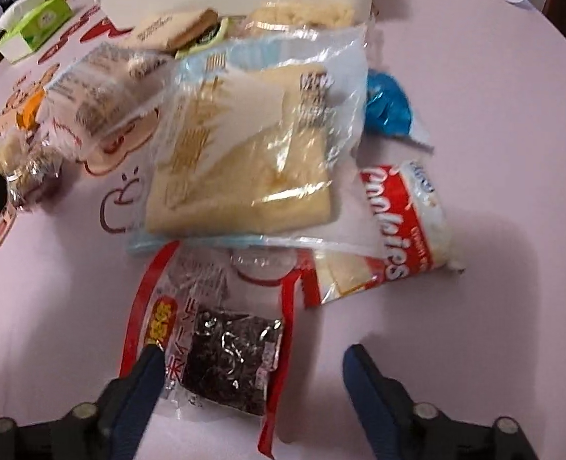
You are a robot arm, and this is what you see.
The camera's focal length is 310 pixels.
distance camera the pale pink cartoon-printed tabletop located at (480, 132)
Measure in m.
Close to 0.179 m.

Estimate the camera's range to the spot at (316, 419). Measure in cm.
Maybe 11.7 cm.

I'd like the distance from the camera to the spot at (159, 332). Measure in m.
Depth: 0.124 m.

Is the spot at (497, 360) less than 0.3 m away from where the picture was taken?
Yes

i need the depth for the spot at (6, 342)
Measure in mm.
The spot at (6, 342) sits about 138 mm away.

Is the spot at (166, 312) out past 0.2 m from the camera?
No

